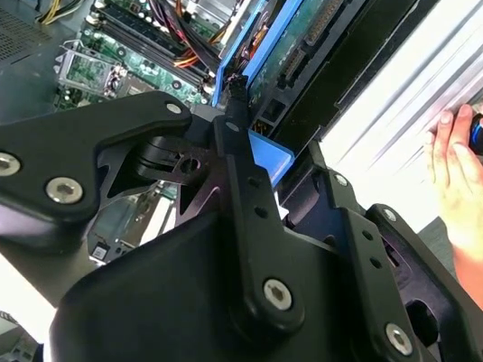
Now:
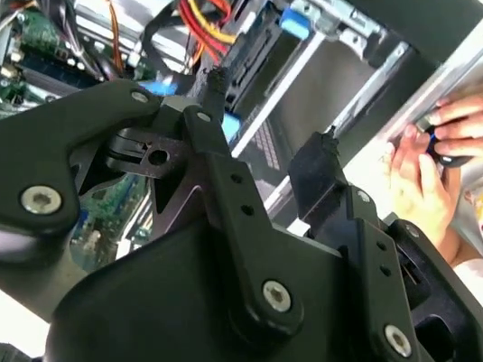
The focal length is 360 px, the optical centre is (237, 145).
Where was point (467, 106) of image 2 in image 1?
out of view
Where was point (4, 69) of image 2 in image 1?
[89, 17]
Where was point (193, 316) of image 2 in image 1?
on the gripper
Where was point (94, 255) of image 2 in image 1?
[134, 204]
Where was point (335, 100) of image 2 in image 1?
hidden
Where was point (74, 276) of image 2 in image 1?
on the gripper
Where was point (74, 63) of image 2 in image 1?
[143, 16]
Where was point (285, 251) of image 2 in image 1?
on the gripper
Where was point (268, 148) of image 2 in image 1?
hidden
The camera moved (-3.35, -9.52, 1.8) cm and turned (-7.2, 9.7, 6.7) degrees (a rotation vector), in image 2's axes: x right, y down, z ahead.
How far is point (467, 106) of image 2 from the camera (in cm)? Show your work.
Match in image 1: out of view, so can't triangulate
Estimated depth ≈ 38.9 cm
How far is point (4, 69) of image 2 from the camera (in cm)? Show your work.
Match in image 1: (89, 17)
Lens distortion: small
Without the rotation = (89, 17) rotated by (7.2, -9.7, -6.7) degrees = (-19, -27)
Shift in y = -27 - 69 = -96 px
Pixels from centre = -27 - 145 = -172 px
Depth = (focal length × move down - pixels from centre × move ahead) / shift = (360 × (-9.52) - (-172) × 1.8) / (-96) = (-3427.2 - (-309.6)) / (-96) = -3117.6 / (-96) = 32.5 cm
